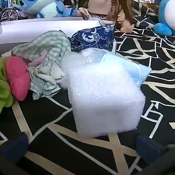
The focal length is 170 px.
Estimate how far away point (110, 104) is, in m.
0.138
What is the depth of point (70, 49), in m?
0.223
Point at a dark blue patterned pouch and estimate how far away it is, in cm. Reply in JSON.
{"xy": [92, 39], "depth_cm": 23.3}
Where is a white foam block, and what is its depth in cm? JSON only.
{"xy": [105, 105], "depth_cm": 13.8}
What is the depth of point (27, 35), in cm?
39.8
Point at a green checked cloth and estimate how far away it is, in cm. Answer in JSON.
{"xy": [49, 48], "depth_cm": 20.1}
